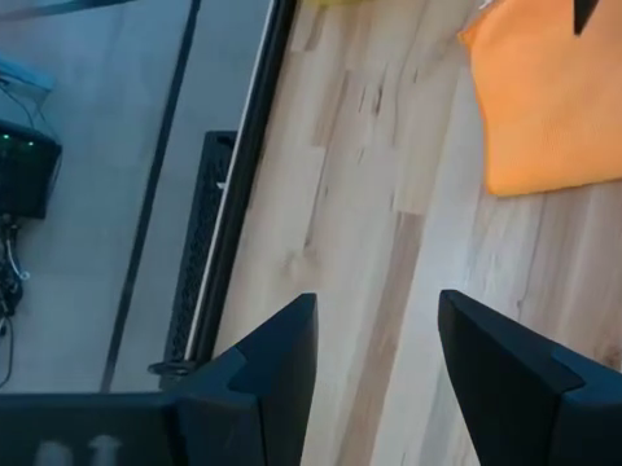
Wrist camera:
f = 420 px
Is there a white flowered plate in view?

nope

